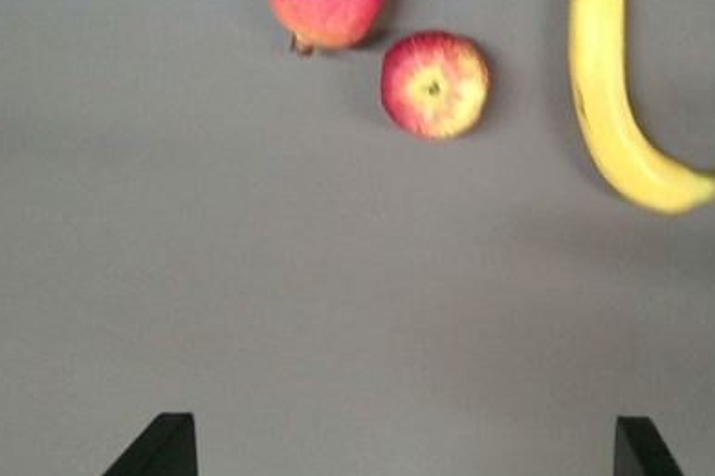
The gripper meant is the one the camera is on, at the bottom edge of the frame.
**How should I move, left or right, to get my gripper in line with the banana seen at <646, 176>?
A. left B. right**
B

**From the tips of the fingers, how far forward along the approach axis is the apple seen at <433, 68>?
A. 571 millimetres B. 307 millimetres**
B

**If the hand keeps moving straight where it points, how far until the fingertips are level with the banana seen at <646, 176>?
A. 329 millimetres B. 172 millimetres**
A

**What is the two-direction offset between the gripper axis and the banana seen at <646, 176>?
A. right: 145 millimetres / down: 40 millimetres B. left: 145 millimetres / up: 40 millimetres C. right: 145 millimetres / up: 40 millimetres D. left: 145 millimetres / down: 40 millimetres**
C

